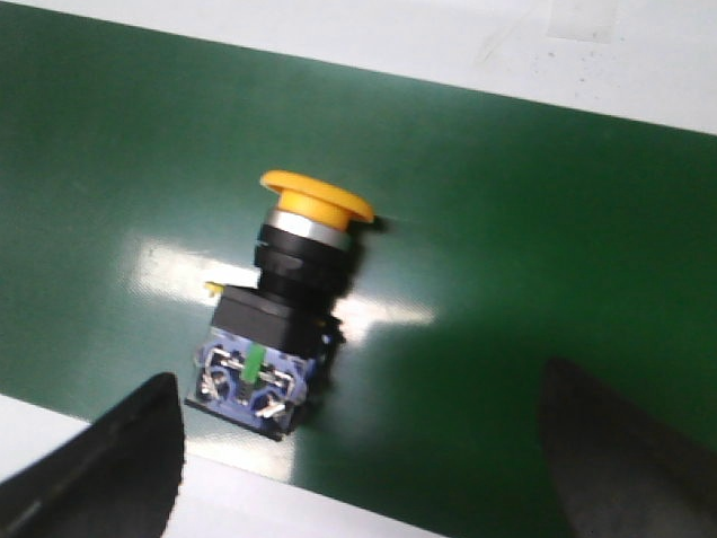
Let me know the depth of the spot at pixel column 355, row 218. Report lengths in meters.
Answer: Estimated at 0.182 m.
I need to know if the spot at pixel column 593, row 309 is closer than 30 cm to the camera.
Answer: yes
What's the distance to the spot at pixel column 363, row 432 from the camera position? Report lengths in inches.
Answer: Around 7.6 in.
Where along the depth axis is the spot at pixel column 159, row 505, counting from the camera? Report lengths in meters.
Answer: It's 0.103 m away.
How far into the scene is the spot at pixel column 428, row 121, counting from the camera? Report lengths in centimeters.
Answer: That's 20.5 cm.
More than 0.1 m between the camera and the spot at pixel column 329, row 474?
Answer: yes
